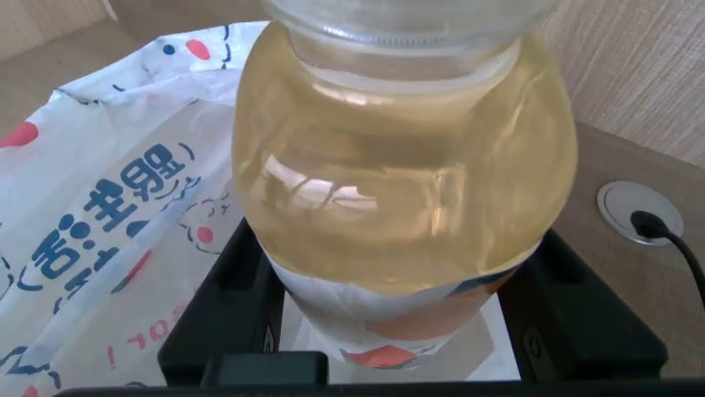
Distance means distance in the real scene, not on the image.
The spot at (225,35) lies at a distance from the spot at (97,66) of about 28 centimeters.
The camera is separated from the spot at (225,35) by 19 centimeters.
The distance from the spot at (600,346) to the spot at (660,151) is 32 centimeters.
